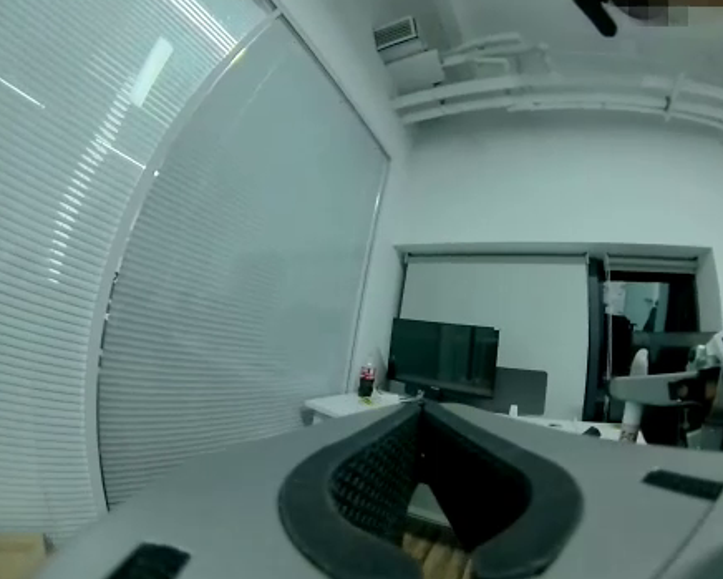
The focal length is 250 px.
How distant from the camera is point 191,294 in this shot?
29.99 inches

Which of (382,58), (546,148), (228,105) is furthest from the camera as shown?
(382,58)

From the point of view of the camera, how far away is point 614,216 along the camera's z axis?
983 millimetres

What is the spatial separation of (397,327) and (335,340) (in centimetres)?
35.6

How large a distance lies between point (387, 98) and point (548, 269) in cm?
167.1

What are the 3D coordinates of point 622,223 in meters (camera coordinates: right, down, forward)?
(1.513, -0.411, 0.947)

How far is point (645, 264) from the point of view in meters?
0.927

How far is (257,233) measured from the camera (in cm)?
95.2

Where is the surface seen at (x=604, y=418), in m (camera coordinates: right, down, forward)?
(1.331, 0.768, 0.899)

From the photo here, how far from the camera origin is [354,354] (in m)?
1.446

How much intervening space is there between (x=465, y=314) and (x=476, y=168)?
3.552 feet

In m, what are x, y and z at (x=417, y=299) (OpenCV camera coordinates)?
(0.389, 0.071, 1.735)

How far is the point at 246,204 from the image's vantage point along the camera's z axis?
35.40 inches

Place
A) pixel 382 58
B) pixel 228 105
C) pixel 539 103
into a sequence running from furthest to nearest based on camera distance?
pixel 382 58, pixel 539 103, pixel 228 105

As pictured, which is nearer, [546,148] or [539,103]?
[539,103]

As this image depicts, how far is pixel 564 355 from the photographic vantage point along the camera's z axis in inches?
43.55

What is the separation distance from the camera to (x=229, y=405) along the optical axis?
0.859 metres

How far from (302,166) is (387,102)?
1047mm

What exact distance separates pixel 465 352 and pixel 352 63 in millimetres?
1824

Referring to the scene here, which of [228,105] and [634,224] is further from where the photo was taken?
[634,224]

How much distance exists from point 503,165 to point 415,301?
46.78 inches

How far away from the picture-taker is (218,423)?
0.812 metres
